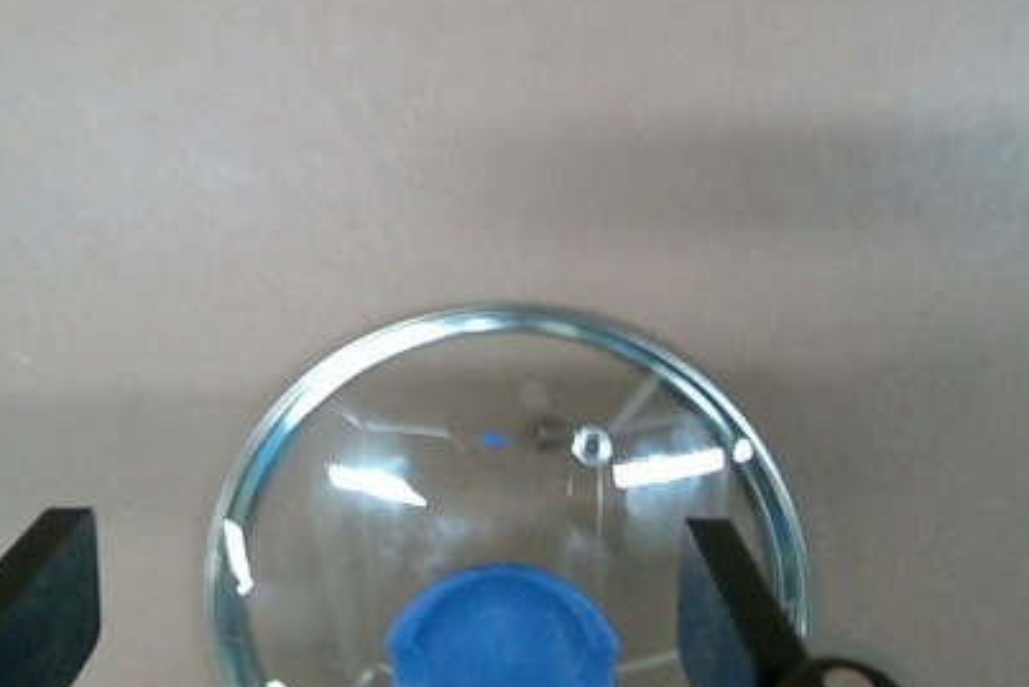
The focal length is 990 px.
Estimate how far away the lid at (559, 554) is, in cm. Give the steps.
Real span ≈ 17.0 cm
Edges: (210, 554), (805, 554)
Apparent span = 805 - 210 = 595 px
Depth = focal length × real span / apparent span = 990 × 17.0 / 595 = 28.3 cm
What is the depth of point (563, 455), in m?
0.282
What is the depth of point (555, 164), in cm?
28.0
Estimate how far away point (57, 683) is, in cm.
13.6
